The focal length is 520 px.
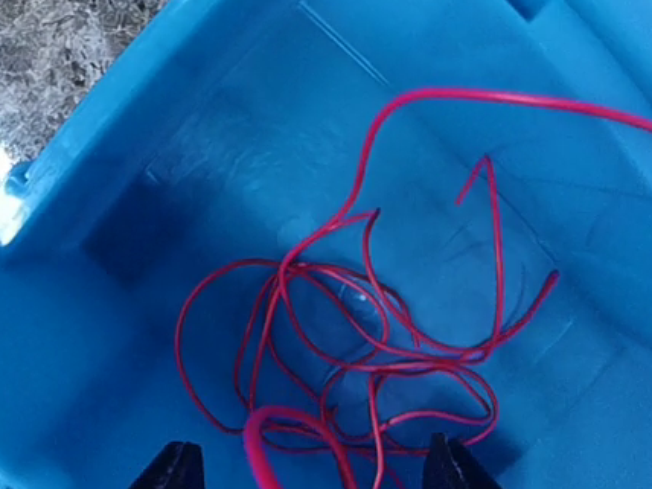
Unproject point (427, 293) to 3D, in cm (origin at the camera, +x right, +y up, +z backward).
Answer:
(3.9, -1.9, -19.9)

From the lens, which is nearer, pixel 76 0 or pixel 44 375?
pixel 44 375

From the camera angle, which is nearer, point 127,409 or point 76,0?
point 127,409

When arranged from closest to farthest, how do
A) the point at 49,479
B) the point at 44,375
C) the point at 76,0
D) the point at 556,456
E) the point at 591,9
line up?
1. the point at 591,9
2. the point at 49,479
3. the point at 44,375
4. the point at 76,0
5. the point at 556,456

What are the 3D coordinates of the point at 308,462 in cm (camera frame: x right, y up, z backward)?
(-0.7, -8.9, -20.1)

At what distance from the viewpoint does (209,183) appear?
0.187 metres

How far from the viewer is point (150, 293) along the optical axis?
0.637 ft

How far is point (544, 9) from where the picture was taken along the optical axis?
3.02 inches

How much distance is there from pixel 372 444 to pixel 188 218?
0.120 meters

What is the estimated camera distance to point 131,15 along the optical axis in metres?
0.176

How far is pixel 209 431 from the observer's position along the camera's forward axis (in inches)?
6.66

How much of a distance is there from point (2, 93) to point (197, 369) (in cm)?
13.8

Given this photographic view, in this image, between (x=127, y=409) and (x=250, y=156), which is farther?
(x=250, y=156)

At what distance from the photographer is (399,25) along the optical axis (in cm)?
12.2

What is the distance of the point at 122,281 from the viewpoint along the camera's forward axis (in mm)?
192

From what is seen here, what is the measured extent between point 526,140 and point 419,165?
0.069m

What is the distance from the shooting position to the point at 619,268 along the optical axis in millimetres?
139

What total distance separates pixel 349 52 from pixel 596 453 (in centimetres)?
18.3

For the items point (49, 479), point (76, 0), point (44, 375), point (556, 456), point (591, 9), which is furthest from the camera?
point (556, 456)

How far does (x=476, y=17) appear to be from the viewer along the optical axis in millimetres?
88

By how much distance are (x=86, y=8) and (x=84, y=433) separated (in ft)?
0.508

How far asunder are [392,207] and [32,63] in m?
0.154

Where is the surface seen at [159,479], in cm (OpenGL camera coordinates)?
(-2.8, -4.0, -8.0)
